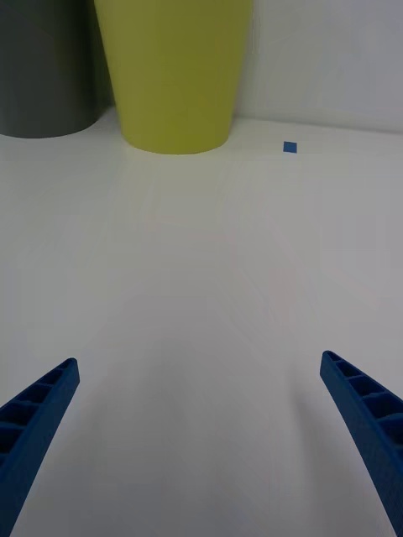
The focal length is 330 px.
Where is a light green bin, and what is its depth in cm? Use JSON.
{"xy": [173, 71], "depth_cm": 36.6}
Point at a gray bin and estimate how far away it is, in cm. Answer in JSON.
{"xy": [44, 68], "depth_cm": 40.2}
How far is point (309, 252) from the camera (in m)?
0.298
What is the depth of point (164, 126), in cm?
41.1
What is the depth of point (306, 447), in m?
0.174
